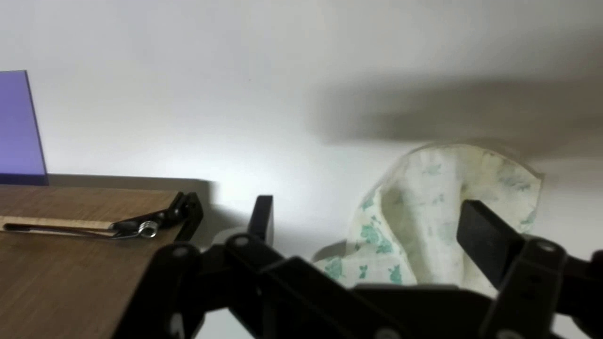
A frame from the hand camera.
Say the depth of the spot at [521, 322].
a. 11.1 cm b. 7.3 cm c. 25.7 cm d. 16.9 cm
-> b
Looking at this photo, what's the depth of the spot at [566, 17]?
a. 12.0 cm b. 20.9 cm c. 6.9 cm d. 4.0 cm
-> b
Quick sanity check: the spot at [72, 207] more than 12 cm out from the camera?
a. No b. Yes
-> b
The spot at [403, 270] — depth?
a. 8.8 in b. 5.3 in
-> a
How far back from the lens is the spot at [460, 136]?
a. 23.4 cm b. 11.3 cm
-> a
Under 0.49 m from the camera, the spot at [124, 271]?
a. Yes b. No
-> a
